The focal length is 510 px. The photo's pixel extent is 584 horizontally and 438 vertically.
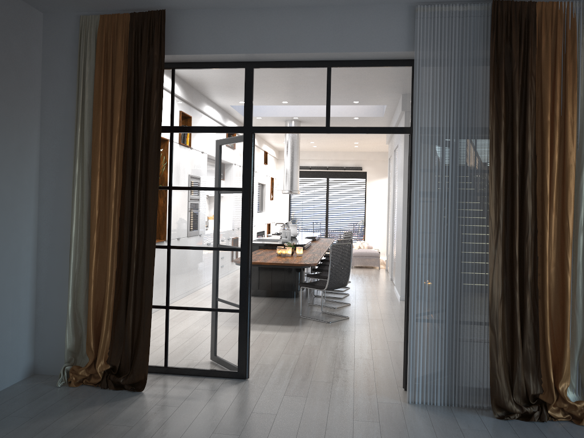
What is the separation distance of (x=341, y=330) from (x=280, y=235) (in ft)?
11.9

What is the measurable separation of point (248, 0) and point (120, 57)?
1.16 metres

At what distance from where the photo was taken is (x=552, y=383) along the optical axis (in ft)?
11.7

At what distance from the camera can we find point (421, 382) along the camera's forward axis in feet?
12.6

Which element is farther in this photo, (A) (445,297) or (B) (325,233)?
(B) (325,233)

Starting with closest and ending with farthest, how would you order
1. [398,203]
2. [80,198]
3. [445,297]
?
[445,297] → [80,198] → [398,203]

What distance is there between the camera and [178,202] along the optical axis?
14.4 ft

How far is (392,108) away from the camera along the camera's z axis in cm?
415

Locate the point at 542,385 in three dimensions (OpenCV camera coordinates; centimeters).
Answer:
(180, 129, 364)

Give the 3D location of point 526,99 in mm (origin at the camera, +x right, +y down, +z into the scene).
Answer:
(1720, -781, 3715)

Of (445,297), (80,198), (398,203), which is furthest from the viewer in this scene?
(398,203)

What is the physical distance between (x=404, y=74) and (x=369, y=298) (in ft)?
16.2

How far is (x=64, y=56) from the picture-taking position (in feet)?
14.1

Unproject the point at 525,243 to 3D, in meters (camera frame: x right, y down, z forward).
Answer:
(1.70, 0.28, 3.69)

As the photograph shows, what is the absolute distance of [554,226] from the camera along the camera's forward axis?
369 centimetres

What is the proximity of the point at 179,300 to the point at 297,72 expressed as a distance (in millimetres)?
2198

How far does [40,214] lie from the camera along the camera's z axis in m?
4.31

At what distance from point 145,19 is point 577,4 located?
10.9 ft

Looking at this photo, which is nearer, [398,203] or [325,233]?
[398,203]

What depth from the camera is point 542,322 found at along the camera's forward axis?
3676mm

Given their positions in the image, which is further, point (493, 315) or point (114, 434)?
point (493, 315)

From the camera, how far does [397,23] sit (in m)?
3.94

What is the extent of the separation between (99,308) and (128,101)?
1709mm
